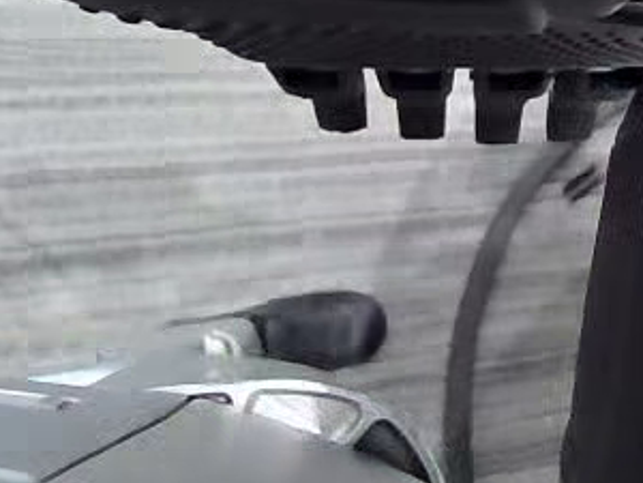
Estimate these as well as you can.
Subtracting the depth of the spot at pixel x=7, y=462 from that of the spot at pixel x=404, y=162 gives 55.4 cm.
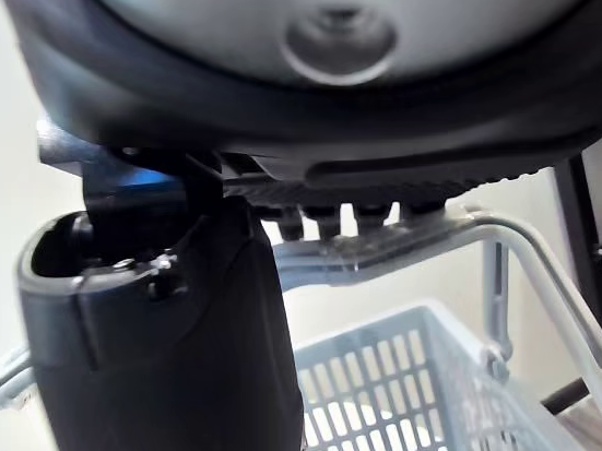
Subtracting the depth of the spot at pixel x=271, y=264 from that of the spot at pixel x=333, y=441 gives 23.3 cm.
